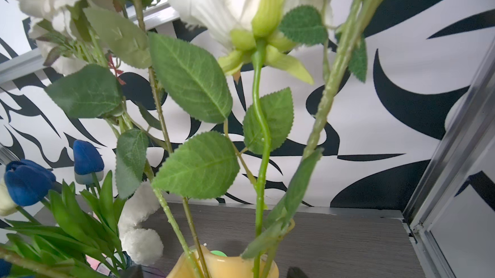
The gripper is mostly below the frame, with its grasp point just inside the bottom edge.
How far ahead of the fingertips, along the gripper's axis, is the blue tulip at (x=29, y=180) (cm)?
10.8 cm
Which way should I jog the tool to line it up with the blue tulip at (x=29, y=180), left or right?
left
